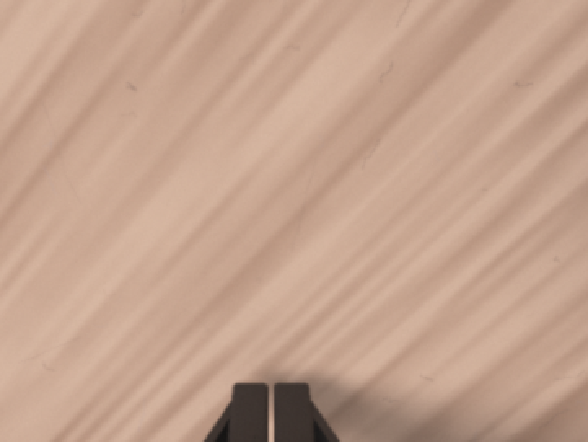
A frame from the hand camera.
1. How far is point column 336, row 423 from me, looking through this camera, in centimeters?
14.0 cm
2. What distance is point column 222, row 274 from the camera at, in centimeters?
12.7 cm
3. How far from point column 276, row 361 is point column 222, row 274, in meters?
0.022 m
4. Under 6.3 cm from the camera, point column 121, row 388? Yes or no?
no
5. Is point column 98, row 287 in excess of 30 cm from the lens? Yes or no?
no
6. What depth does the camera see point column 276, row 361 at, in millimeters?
134 mm
